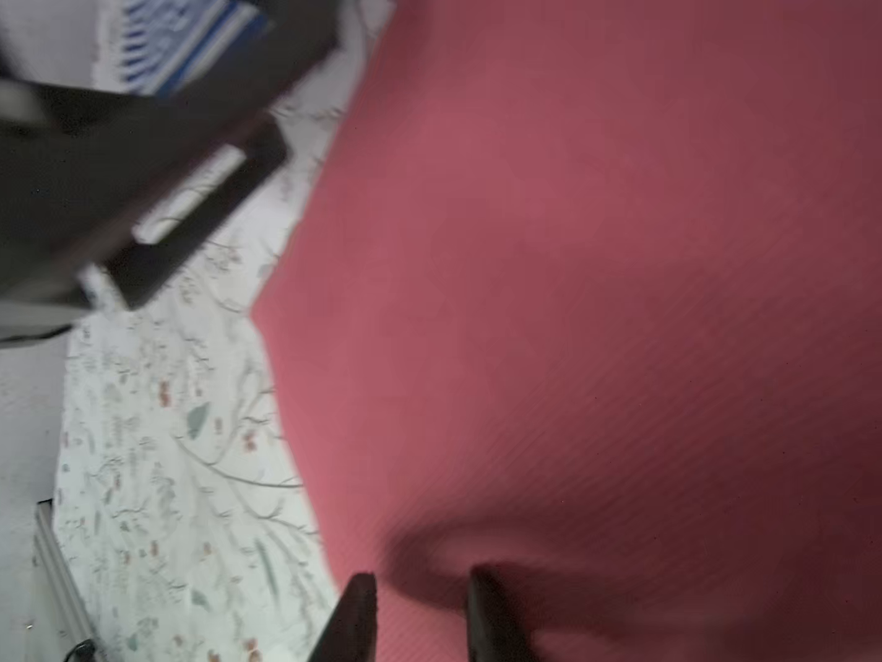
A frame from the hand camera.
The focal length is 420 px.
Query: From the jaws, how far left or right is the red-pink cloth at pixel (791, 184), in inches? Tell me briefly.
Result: Just about 2.3 inches to the right.
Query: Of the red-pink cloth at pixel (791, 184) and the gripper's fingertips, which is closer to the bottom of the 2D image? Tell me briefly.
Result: The gripper's fingertips are nearer the bottom of the 2D image than the red-pink cloth at pixel (791, 184).
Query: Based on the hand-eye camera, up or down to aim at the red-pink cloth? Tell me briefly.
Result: Direction: up.
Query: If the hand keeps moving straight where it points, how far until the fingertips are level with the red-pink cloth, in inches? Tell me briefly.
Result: Roughly 0.2 inches.
